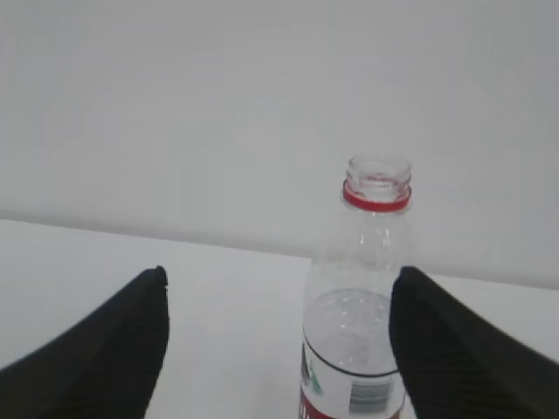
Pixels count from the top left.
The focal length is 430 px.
Q1. Tell me if the surface at <375, 310> is beyond 10 centimetres from the camera. Return a boolean.
A1. true

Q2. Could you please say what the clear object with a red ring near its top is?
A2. It is a clear plastic bottle.

Q3. how far apart the surface at <217, 391> and the bottle seen at <362, 298>
(Unit: centimeters)
A3. 19.8

Q4. Estimate, in the real 3D scene, the distance from the surface at <232, 312> to the surface at <168, 245>. (Unit: centimeters)
A4. 14.7

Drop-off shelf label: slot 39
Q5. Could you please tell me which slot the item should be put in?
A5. Slot 39

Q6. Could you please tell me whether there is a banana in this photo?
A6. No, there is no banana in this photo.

Q7. Could you estimate how far the bottle seen at <362, 298> is from the camera? (Unit: centimeters)
A7. 21.0

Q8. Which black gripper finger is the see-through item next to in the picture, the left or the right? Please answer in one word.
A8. Right

